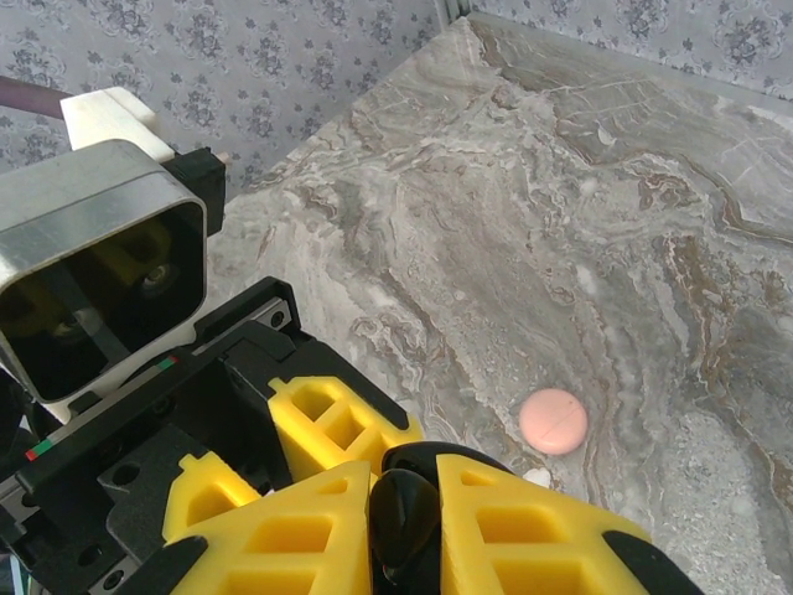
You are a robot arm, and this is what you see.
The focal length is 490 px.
To pick up the small salmon-pink disc, how wide is it across in millimeters? Reply in plain English.
=> Edge to edge, the small salmon-pink disc spans 50mm.
Checking: how far is the small salmon-pink disc from my camera right now in millimeters? Reply in plain English.
=> The estimated depth of the small salmon-pink disc from the camera is 356mm.
Where along the depth axis is the marble table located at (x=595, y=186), counting from the camera in millimeters? Reply in plain English.
=> Judging by eye, the marble table is 481mm from the camera.
From this vantage point, how far off is the black earbud in millimeters? Reply in plain English.
=> The distance from the camera to the black earbud is 82mm.
